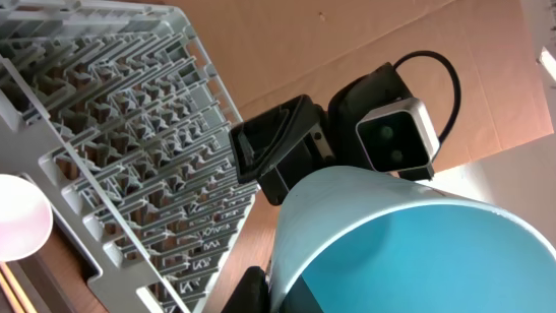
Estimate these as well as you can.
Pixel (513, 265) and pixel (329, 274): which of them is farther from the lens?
pixel (329, 274)
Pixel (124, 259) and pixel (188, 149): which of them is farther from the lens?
pixel (188, 149)
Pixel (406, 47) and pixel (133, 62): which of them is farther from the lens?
pixel (406, 47)
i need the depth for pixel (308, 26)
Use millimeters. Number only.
850
